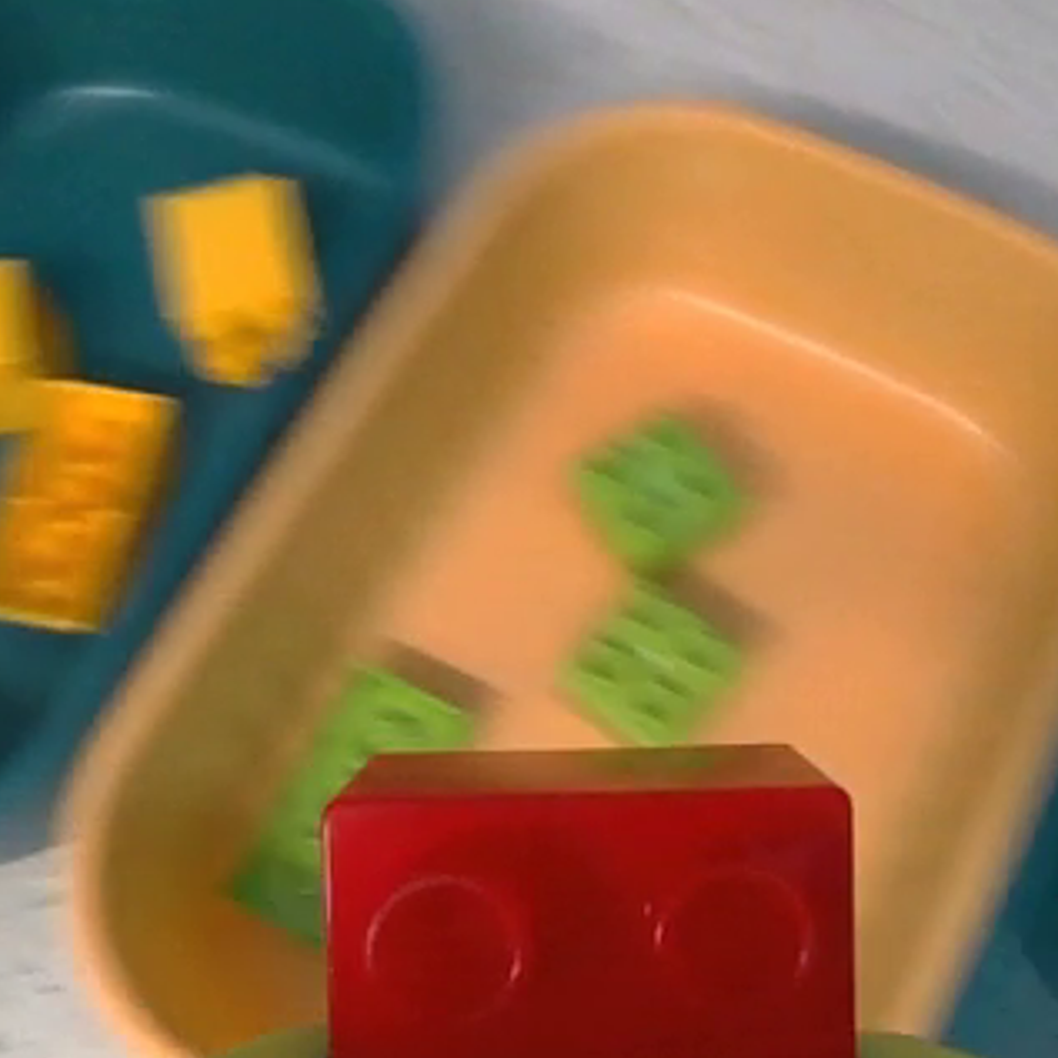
Horizontally in the photo, is the path from the green brick @ (659, 492) to the adjoining orange-tan tray @ (932, 398) to the right or to the left?
(A) right
(B) left
Answer:
A
Relative to the adjoining orange-tan tray @ (932, 398), is the teal tray @ (35, 58) on the left or the right in the image?
(A) right
(B) left
Answer:
B
Based on the image, is the green brick @ (659, 492) less than 1 centimetre across?
(A) Yes
(B) No
Answer:
B
Direction in the image for moving the teal tray @ (35, 58) to the adjoining orange-tan tray @ (932, 398)? Choose up or down.
(A) down
(B) up
Answer:
A
